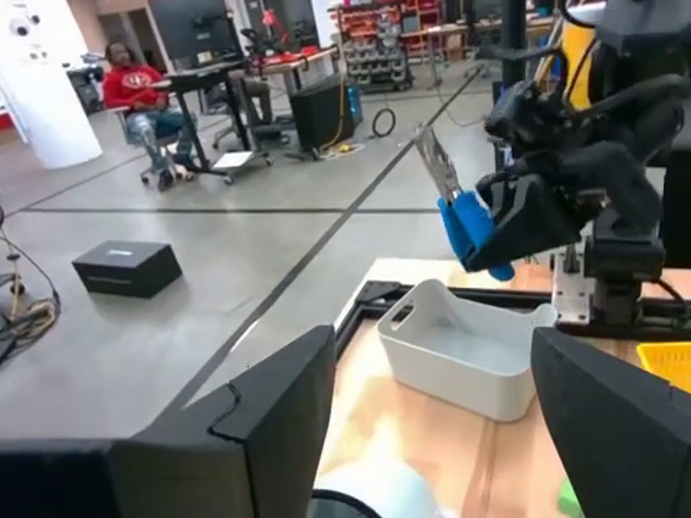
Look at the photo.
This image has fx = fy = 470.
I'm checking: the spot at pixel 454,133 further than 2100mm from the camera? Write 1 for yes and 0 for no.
1
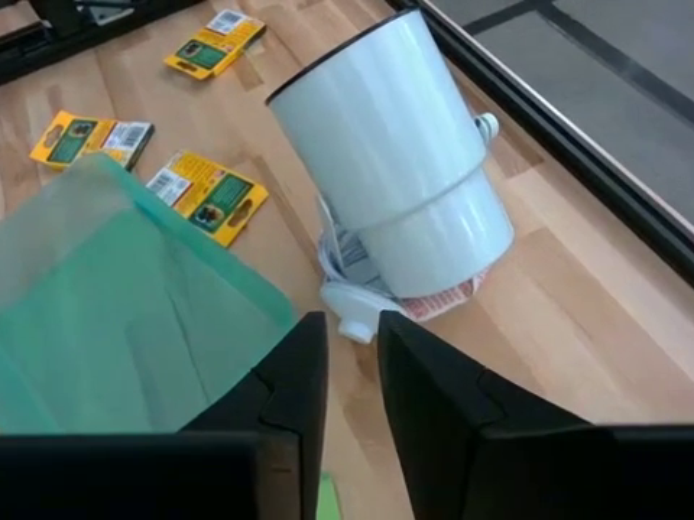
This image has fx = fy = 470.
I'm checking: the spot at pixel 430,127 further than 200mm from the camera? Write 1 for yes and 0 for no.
1
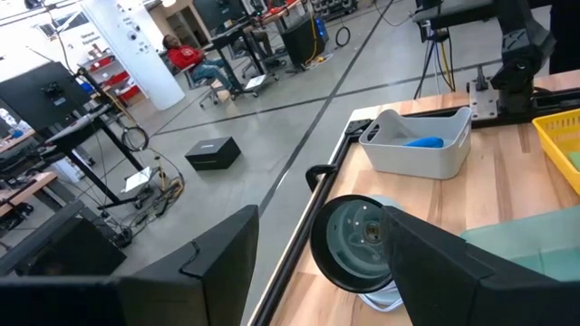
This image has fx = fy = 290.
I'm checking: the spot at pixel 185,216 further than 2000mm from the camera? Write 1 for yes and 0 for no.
1
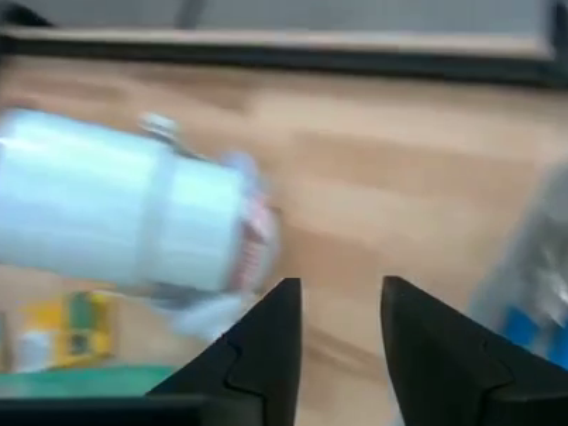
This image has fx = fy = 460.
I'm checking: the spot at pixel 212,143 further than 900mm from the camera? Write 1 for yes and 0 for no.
0
